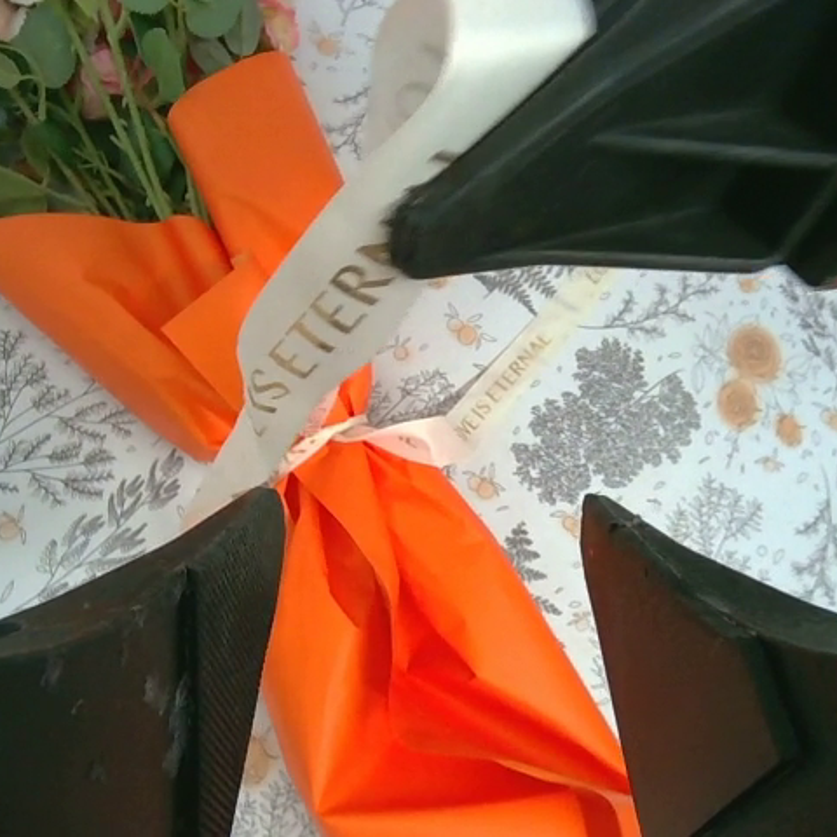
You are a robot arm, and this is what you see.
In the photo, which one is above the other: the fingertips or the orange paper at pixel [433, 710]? The fingertips appear above the orange paper at pixel [433, 710] in the photo.
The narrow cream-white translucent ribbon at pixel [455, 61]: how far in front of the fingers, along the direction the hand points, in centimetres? Still 1.5 centimetres.
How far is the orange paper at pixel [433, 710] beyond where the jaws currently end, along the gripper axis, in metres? About 0.014 metres, forward only.
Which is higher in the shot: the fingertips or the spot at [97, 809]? In the shot, the fingertips appear higher than the spot at [97, 809].
